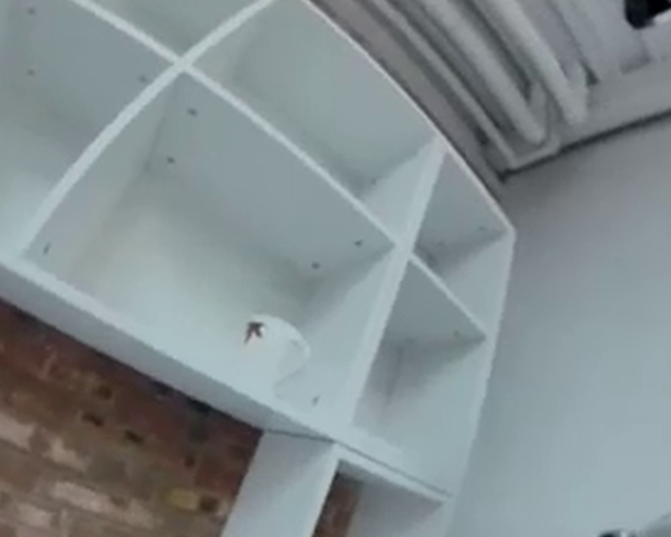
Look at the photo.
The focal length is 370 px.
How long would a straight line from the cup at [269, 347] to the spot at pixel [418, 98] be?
The 3D distance between the cup at [269, 347] and the spot at pixel [418, 98] comes to 126.2 centimeters.
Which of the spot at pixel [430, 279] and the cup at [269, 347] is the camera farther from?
Out of the spot at pixel [430, 279] and the cup at [269, 347], the one further from the camera is the spot at pixel [430, 279].
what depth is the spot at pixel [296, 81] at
The picture puts the spot at pixel [296, 81] at a depth of 79.3 centimeters.
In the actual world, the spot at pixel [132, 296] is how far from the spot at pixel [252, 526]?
The Euclidean distance from the spot at pixel [132, 296] to the spot at pixel [252, 526] measures 41.8 centimeters.
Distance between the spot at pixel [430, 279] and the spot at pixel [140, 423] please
The distance separating the spot at pixel [430, 279] and the spot at pixel [140, 423] is roughly 57.4 centimeters.
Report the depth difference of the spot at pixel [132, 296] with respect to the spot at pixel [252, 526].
From the camera, the spot at pixel [132, 296] is more distant than the spot at pixel [252, 526] by 11.5 centimeters.
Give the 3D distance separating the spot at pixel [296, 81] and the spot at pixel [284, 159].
The straight-line distance between the spot at pixel [296, 81] and the spot at pixel [284, 159] is 34.0 centimeters.
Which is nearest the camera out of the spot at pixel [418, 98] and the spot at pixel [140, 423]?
Of the two, the spot at pixel [418, 98] and the spot at pixel [140, 423], the one nearest the camera is the spot at pixel [140, 423].
